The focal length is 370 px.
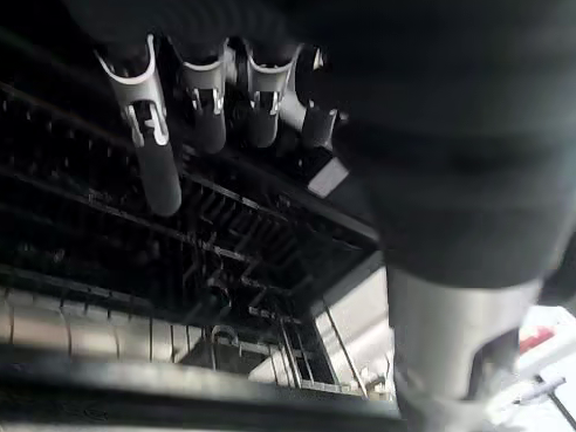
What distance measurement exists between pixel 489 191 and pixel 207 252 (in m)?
0.405

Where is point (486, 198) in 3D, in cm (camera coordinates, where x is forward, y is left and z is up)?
(6.5, -3.4, 0.3)

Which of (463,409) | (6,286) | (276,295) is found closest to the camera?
(463,409)

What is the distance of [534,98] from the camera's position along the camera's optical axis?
0.055 m

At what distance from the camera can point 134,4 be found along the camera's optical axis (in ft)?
0.225

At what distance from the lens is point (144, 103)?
0.399 ft

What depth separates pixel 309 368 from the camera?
0.460 meters

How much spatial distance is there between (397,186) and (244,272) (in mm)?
425

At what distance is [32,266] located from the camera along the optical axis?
363mm

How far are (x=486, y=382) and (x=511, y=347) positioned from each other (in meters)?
0.010

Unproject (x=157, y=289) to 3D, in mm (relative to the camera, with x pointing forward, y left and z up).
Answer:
(434, 161, -91)

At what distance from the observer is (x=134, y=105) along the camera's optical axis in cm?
12.2

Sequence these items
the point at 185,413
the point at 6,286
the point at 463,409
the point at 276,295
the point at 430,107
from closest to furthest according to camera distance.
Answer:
the point at 430,107 < the point at 463,409 < the point at 185,413 < the point at 6,286 < the point at 276,295

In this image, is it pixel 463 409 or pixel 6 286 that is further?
pixel 6 286

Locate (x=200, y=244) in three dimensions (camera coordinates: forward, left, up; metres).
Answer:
(0.434, 0.108, -0.034)

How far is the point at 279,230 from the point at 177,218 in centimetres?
12.4

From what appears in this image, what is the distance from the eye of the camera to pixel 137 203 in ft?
1.235

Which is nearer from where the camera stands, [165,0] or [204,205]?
[165,0]

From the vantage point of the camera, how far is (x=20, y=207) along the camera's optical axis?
1.083 feet

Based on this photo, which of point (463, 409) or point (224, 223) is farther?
point (224, 223)

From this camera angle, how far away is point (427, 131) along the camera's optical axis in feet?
0.200

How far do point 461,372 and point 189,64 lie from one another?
0.125 m

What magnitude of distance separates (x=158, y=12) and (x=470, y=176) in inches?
2.56
